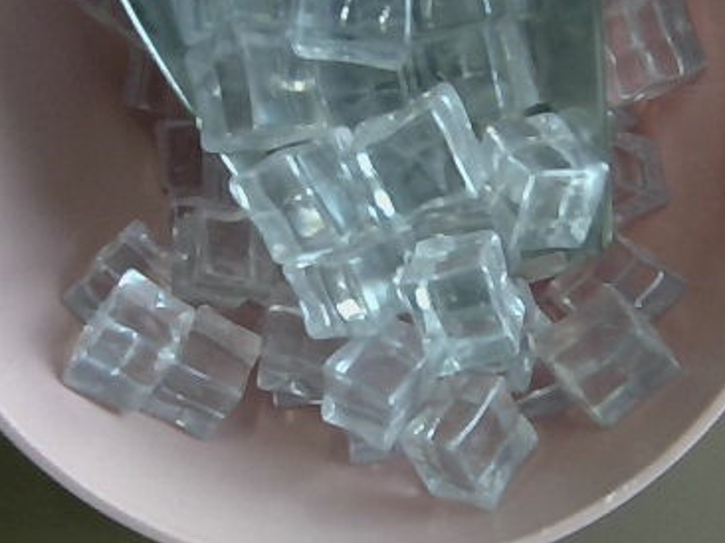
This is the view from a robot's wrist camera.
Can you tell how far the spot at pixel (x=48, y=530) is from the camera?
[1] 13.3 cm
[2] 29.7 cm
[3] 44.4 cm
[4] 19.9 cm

2

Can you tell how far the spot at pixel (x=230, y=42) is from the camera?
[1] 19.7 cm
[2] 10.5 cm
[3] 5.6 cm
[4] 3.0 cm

1

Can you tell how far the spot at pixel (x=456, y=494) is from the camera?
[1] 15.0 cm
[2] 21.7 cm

2

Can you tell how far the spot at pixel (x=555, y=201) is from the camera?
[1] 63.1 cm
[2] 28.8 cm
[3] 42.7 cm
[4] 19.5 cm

4

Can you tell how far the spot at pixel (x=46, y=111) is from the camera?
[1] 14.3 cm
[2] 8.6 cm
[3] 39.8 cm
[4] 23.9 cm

4

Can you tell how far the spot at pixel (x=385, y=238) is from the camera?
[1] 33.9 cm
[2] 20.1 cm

2

